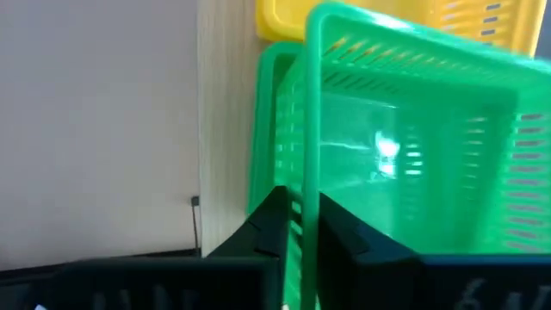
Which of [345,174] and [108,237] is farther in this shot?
[108,237]

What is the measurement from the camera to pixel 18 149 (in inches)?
9.95

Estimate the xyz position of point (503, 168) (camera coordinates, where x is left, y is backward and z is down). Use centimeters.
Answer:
(-16.4, -19.8, 0.9)

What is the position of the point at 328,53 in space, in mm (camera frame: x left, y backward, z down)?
(-24, -124, -45)

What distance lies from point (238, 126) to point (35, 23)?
22.3cm

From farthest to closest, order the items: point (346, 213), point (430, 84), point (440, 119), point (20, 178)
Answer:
point (20, 178) > point (440, 119) > point (430, 84) > point (346, 213)

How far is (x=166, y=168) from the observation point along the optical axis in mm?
299

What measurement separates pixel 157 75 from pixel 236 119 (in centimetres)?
15.5

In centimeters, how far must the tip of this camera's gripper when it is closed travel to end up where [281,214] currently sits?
3.2

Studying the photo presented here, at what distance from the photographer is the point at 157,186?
298 millimetres

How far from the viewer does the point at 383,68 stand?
0.473ft

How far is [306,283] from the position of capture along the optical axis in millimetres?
82

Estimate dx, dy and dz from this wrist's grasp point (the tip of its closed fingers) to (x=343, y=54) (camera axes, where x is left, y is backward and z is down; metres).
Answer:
(-0.021, -0.016, -0.064)

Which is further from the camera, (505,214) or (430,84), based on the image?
(505,214)

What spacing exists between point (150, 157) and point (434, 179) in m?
0.262

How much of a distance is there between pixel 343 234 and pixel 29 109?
0.307m

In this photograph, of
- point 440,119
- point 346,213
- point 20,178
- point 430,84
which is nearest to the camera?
point 346,213

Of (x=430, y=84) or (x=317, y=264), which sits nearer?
(x=317, y=264)

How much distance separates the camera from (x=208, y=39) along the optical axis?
0.162 meters

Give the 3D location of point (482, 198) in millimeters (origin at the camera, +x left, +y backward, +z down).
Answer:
(-153, -203, 32)

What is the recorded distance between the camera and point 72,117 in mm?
263

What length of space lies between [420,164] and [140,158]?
0.259 m

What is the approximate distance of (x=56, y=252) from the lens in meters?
0.275

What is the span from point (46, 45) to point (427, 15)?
1.067 feet

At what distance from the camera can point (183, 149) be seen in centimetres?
30.2

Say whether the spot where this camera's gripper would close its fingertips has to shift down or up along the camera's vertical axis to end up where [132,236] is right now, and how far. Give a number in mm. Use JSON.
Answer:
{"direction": "down", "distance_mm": 68}

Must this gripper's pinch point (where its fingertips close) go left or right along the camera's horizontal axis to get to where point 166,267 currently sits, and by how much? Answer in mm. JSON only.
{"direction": "left", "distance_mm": 24}
